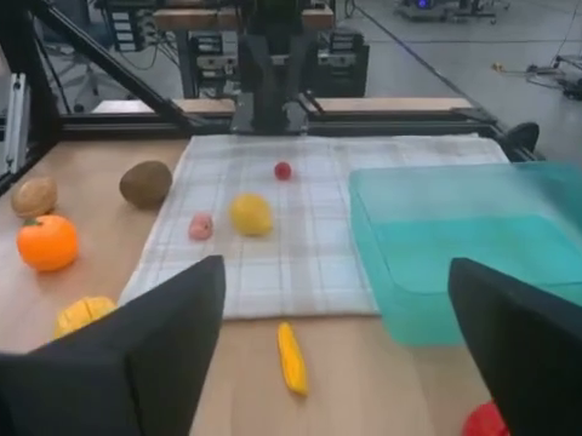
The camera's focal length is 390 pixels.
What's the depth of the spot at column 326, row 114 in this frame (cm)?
Roughly 68.3 cm from the viewpoint.
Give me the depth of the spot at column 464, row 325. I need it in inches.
The camera is 3.8 in from the spot at column 464, row 325.
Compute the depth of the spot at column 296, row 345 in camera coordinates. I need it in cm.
It's 32.0 cm away.
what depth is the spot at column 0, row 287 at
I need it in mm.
Roughly 377 mm.
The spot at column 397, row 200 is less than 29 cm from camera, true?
no
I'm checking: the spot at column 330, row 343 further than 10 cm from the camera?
yes
